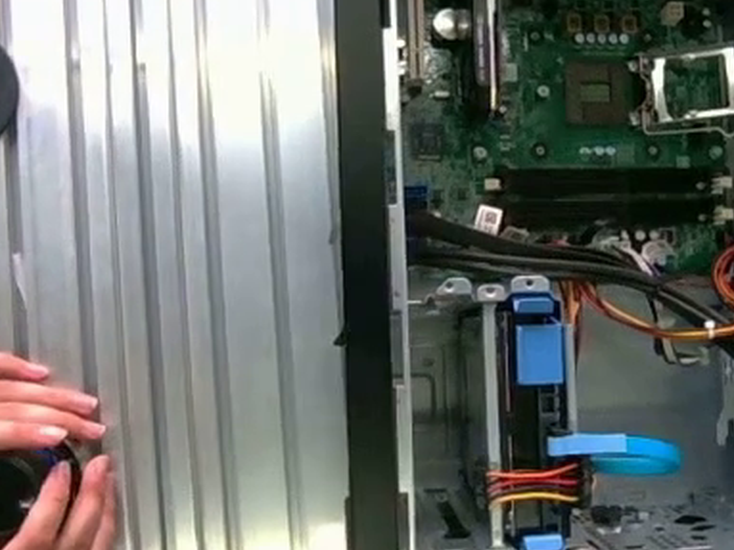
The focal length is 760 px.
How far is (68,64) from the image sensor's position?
0.50 meters

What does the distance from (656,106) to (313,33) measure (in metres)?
0.23

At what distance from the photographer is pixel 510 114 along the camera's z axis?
1.599 ft

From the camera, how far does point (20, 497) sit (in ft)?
1.37

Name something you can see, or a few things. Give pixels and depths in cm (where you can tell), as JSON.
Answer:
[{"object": "flat blue cable", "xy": [616, 455]}, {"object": "disk", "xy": [537, 397], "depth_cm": 33.3}]

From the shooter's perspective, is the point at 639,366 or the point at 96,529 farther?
the point at 639,366

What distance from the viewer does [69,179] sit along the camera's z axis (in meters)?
0.49

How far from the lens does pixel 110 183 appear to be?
49.2 centimetres

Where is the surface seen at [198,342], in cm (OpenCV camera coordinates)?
(-10.3, 4.2, 47.8)

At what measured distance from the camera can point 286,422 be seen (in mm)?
476

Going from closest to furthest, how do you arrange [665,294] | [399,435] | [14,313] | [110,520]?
[399,435] < [665,294] < [110,520] < [14,313]

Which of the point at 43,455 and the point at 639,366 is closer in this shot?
the point at 43,455

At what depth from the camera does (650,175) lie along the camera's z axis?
1.577 feet

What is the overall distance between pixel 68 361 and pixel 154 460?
79mm

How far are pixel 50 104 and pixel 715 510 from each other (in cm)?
48.8

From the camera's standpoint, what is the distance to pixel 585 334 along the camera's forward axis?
49.8 centimetres

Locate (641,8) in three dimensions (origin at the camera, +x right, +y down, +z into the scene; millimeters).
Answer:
(182, -177, 493)

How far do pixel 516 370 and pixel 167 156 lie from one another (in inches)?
10.89
